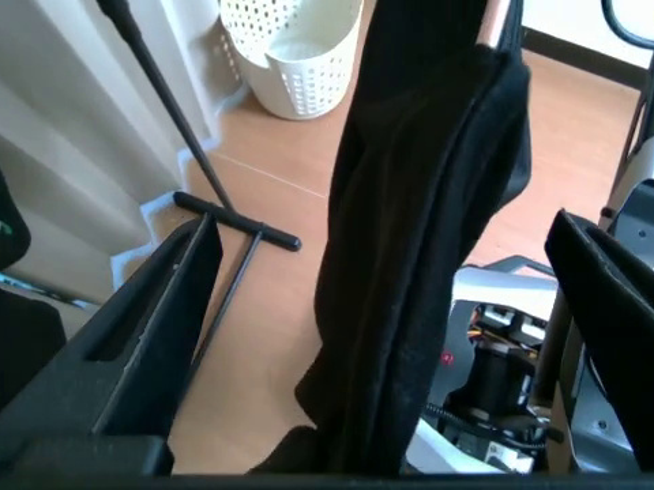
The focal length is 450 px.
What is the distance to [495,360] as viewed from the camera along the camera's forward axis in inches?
37.40

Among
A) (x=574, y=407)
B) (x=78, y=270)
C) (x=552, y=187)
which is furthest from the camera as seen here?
(x=552, y=187)

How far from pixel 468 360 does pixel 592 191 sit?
2.538ft

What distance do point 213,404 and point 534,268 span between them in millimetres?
910

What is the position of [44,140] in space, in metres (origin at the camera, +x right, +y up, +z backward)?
(-0.549, 0.203, -0.889)

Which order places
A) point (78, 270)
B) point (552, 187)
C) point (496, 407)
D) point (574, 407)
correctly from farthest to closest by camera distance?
point (552, 187) > point (78, 270) > point (496, 407) > point (574, 407)

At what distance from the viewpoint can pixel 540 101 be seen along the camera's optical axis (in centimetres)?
146.8

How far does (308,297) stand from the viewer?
126.0cm

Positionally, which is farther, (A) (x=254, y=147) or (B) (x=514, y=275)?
(A) (x=254, y=147)

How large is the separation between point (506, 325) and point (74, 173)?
103.6 centimetres

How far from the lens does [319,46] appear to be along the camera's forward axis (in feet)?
4.862

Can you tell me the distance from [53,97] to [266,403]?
2.813 feet

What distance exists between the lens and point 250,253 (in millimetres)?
1310

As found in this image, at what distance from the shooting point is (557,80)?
150.0 cm

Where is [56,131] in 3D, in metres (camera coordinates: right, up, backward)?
(-0.556, 0.235, -0.941)

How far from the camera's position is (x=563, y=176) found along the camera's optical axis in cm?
138.2

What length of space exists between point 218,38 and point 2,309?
96.0cm

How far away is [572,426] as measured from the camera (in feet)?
1.151

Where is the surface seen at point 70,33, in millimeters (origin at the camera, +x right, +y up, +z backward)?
(-448, 371, -796)

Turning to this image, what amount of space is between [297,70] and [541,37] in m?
0.914

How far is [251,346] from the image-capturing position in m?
1.242

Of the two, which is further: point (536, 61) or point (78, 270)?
point (536, 61)
